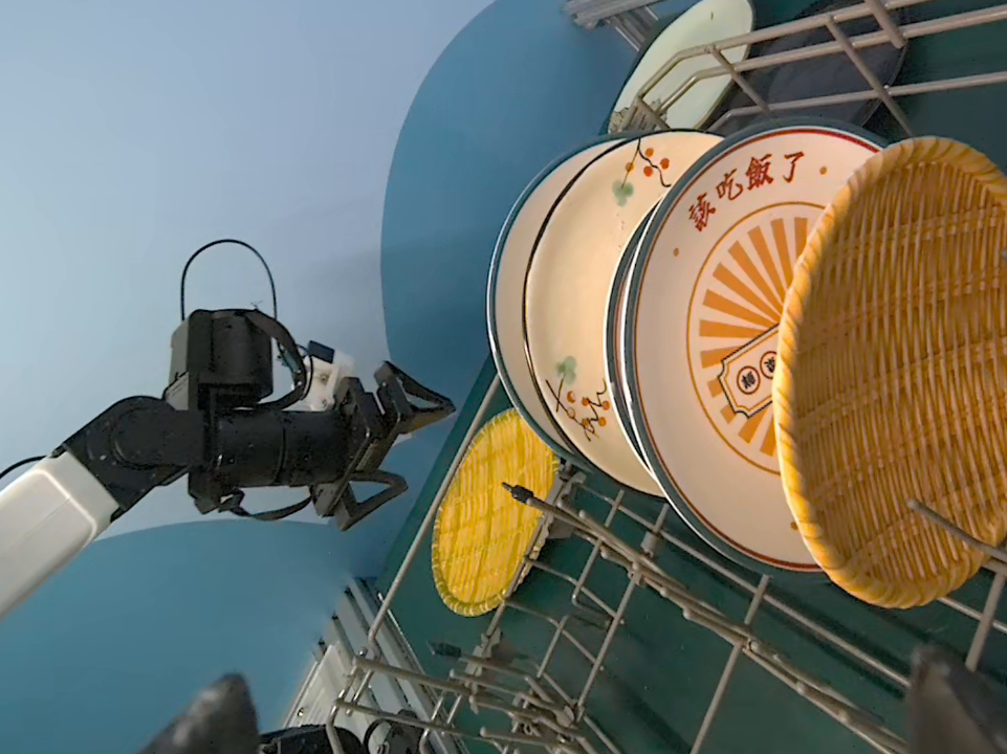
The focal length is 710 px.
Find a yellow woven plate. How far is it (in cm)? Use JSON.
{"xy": [917, 331], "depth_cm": 29.6}
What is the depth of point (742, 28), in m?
0.67
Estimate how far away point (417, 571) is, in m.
0.73
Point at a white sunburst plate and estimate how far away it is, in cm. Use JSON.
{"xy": [707, 273], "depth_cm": 33.0}
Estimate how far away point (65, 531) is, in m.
0.40
